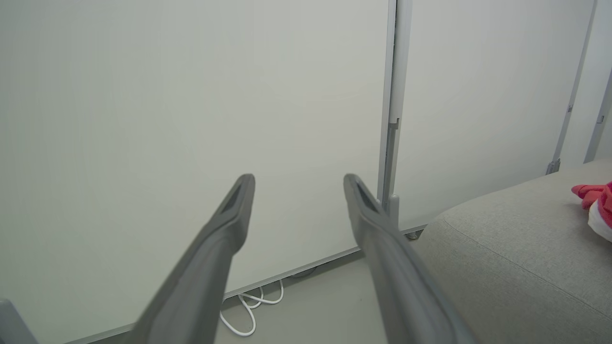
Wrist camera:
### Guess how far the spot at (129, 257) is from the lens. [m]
roughly 0.521 meters

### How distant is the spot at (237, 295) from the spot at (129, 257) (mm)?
roughly 347 millimeters

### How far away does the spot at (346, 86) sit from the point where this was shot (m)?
roughly 0.625 meters

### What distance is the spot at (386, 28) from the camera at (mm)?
roughly 624 millimeters

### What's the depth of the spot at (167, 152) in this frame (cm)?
roughly 49.5 centimeters

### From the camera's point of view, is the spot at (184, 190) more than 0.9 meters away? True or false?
false

